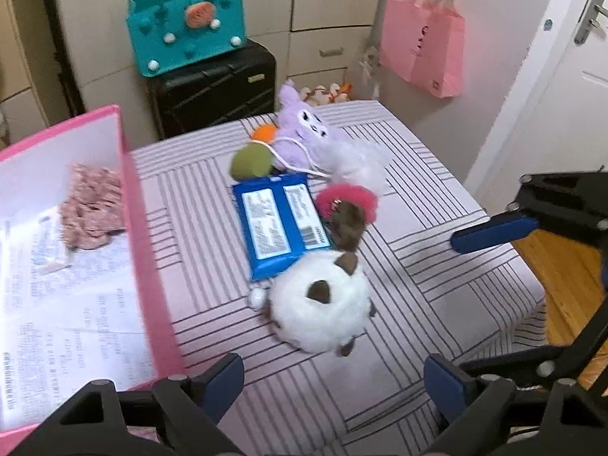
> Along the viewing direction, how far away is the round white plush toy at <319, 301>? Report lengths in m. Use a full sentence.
The distance between the lens and the round white plush toy at <319, 301> is 0.239 m.
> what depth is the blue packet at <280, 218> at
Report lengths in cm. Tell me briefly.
The blue packet at <280, 218> sits 33.2 cm from the camera.
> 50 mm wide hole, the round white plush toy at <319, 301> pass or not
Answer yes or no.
No.
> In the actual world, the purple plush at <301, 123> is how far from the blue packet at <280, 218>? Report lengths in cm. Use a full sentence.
The purple plush at <301, 123> and the blue packet at <280, 218> are 12.2 cm apart.
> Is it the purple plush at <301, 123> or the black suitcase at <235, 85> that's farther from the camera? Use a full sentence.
When the purple plush at <301, 123> and the black suitcase at <235, 85> are compared by camera distance, the farther is the black suitcase.
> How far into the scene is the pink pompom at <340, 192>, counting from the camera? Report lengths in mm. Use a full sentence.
The pink pompom at <340, 192> has a depth from the camera of 330 mm.
